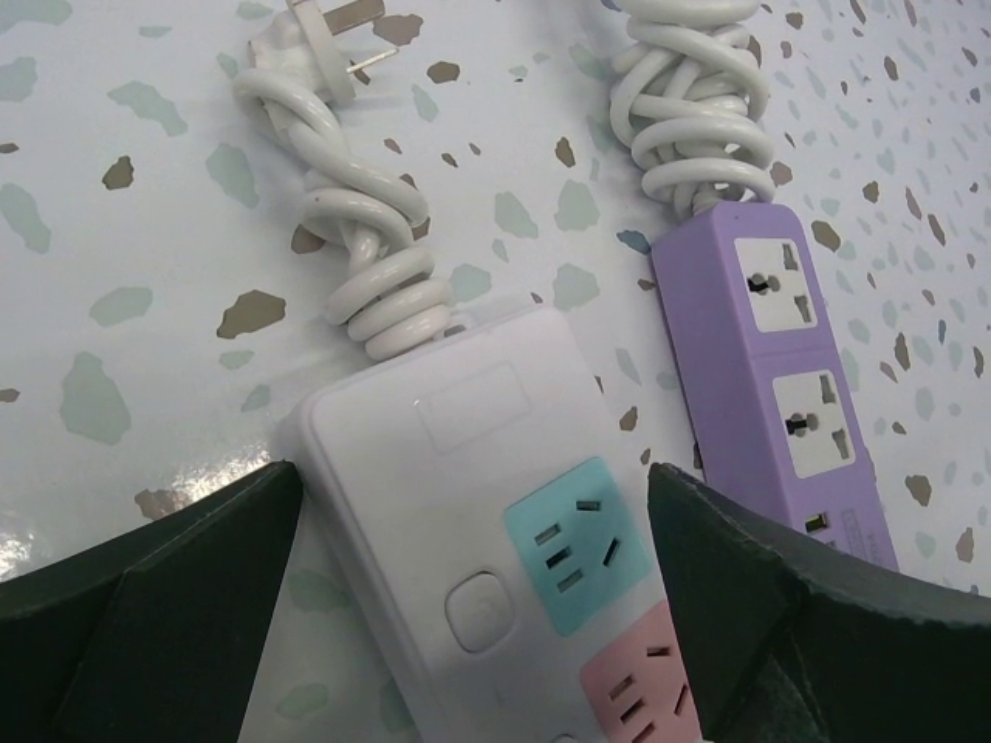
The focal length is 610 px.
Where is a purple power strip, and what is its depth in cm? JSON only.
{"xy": [782, 448], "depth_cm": 19.3}
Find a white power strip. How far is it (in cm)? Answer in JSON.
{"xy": [431, 457], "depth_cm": 13.8}
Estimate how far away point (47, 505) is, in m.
0.129
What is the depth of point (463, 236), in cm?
19.7
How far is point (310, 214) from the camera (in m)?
0.160
